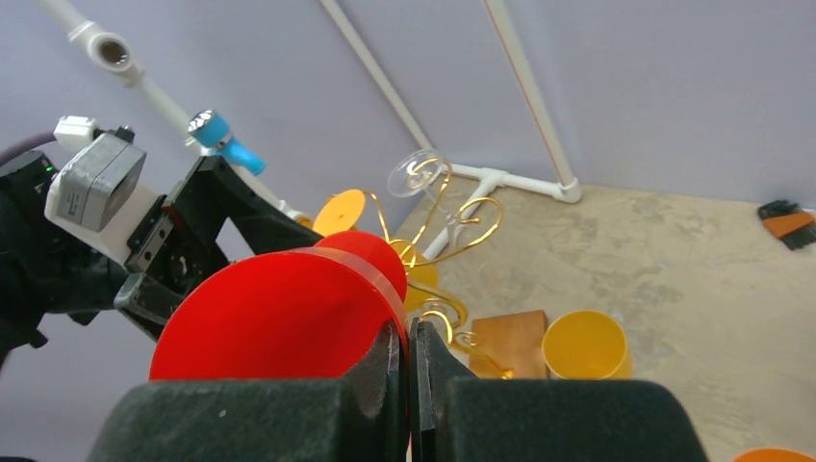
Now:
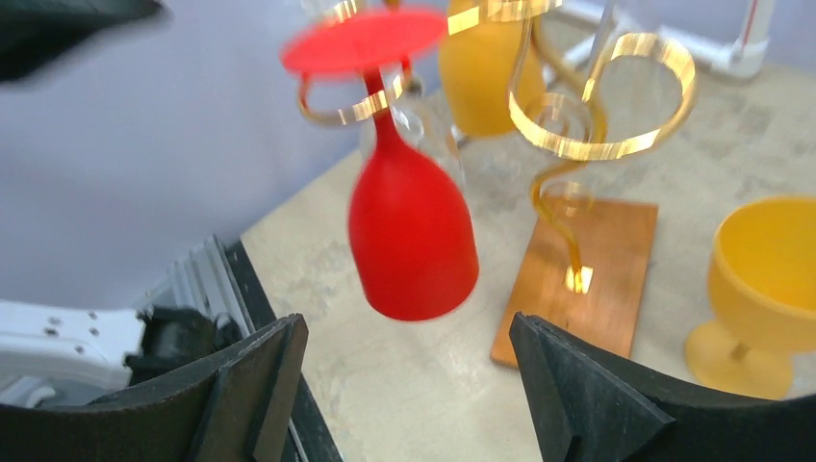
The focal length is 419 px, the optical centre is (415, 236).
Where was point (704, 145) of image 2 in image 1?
[564, 255]
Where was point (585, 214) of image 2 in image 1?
[500, 328]
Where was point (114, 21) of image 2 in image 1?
moved
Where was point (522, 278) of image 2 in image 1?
hidden
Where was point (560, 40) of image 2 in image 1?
[457, 194]
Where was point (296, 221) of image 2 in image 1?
hidden
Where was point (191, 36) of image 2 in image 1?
hidden
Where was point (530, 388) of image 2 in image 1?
on the gripper
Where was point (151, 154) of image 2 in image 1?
hidden
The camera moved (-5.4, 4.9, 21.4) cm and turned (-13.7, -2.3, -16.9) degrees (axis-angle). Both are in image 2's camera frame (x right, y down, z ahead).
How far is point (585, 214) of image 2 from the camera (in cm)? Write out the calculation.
Same point in image 1: (500, 328)
Lens distortion: small
Corrected for the turn = (500, 328) rotated by (13.7, 2.3, 16.9) degrees = (499, 251)
Disparity in x = 499 - 585 = -86 px
Pixels from centre = 499 - 415 = 84 px
Depth = (focal length * move right - pixels from centre * move ahead) / disparity = (419 * (-5.4) - 84 * 21.4) / (-86) = (-2262.6 - 1797.6) / (-86) = -4060.2 / (-86) = 47.2 cm
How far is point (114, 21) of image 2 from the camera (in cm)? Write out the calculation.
Same point in image 1: it moved, so can't triangulate
Depth ~ 14.7 cm
